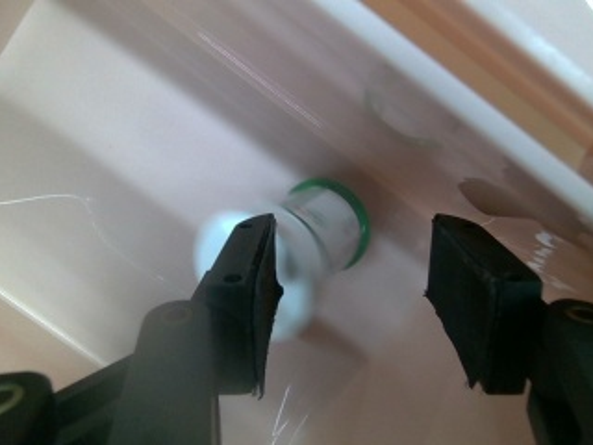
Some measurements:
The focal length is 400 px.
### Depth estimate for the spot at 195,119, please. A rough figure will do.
173 mm

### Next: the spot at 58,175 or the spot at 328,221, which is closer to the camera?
the spot at 328,221

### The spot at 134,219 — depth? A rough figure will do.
182 mm

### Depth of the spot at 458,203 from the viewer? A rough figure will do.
166 mm

